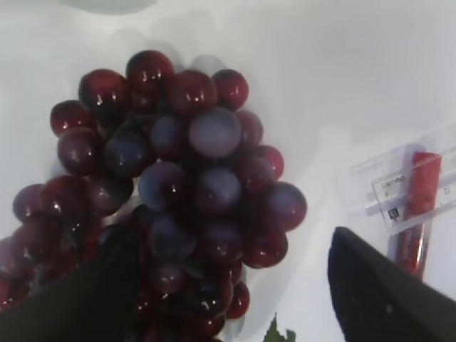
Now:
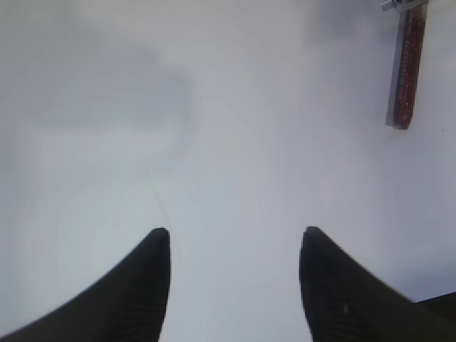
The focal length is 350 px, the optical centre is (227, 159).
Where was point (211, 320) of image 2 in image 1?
out of view
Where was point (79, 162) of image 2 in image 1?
out of view
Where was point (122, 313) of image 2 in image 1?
on the gripper
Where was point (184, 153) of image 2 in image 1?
out of view
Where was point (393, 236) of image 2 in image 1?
out of view
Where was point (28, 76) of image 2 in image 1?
out of view
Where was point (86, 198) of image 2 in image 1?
out of view
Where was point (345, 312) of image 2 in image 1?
on the gripper
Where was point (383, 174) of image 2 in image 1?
out of view
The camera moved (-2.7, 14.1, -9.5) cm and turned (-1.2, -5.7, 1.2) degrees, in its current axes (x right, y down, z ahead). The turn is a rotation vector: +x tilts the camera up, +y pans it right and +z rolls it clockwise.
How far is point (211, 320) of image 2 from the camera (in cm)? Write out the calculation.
Match in image 1: out of view, so can't triangulate
Depth by eye ≈ 32.5 cm
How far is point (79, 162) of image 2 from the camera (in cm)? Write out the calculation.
Match in image 1: out of view, so can't triangulate
Depth by eye ≈ 29.9 cm
